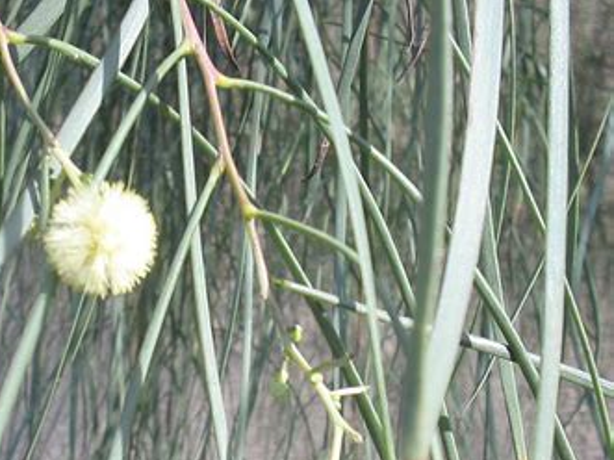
Q: dist the fluffy flower ball @ column 101, row 240 to the spot at column 436, row 112 in cm? Roughly is fine.
A: 5 centimetres
Q: What distance is the fluffy flower ball @ column 101, row 240 from the camera at in cm? Roughly is fine.
A: 24 centimetres
Q: need distance the spot at column 78, row 264 to the spot at column 440, row 32
(Unit: cm) Roughly is fine.
A: 6 centimetres
Q: How much distance separates the camera from the spot at column 78, row 264 in cm? Roughly is fine.
A: 24 centimetres
Q: Camera-to-spot at column 436, row 112 range in cm? Roughly is fine.
A: 19 centimetres
Q: Please identify which of the spot at column 38, row 221 and the spot at column 440, row 32 is nearest the camera.
A: The spot at column 440, row 32
